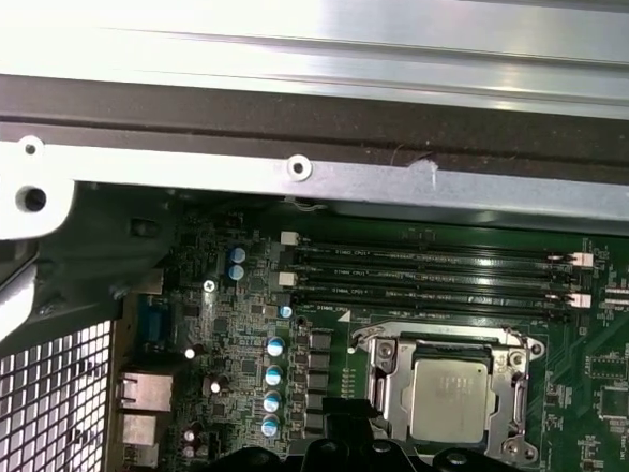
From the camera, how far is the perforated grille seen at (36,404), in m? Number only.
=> 0.138
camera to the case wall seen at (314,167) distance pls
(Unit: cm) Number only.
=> 7.8
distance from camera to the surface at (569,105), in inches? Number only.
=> 9.9
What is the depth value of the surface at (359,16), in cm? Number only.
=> 25.3
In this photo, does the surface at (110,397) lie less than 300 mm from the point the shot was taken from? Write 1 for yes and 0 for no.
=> 1
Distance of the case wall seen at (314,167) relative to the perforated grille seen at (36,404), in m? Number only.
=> 0.129
